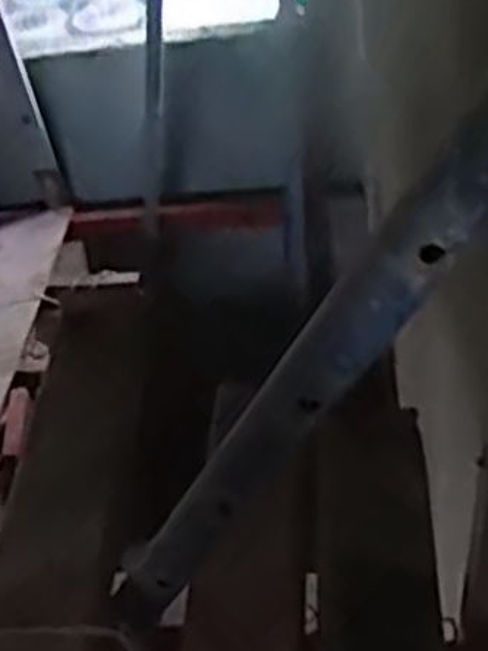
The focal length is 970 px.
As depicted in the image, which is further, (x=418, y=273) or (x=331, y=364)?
(x=331, y=364)

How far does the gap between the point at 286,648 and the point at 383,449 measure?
0.192 meters

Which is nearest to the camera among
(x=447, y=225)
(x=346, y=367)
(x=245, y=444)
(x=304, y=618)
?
(x=447, y=225)

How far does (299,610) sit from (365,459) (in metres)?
0.143

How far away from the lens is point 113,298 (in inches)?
52.61

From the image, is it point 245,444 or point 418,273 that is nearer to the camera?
point 418,273

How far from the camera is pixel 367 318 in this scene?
0.545 meters

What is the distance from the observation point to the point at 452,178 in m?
0.481

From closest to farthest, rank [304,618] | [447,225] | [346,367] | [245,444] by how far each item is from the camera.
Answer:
[447,225] → [346,367] → [245,444] → [304,618]

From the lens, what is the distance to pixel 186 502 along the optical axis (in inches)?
29.63

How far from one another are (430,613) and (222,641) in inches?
7.13

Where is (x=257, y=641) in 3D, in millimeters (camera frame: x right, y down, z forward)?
(11, 274, 817)

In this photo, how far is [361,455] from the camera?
0.827 metres

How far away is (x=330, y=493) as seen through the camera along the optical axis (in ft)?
2.727

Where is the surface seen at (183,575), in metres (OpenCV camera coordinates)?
(-0.053, 0.218, 0.829)

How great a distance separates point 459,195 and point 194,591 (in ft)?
1.569

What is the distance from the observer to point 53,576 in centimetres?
81.6

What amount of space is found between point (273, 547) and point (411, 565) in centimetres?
12.0

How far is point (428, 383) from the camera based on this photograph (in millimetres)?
822

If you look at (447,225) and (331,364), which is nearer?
(447,225)

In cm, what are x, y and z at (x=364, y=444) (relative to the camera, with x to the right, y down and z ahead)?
(10.3, 10.3, 82.6)

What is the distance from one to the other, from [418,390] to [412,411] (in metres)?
0.019

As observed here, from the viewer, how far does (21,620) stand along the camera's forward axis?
799 millimetres
